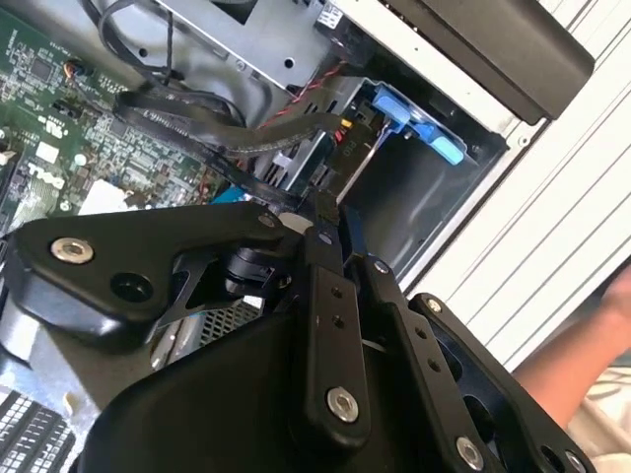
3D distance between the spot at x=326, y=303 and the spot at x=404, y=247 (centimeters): 13
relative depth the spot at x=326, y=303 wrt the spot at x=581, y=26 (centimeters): -22
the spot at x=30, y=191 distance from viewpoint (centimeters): 29
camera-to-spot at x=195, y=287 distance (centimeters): 10
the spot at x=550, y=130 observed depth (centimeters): 34
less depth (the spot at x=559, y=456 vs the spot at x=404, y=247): spot at x=559, y=456
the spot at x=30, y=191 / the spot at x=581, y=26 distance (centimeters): 45
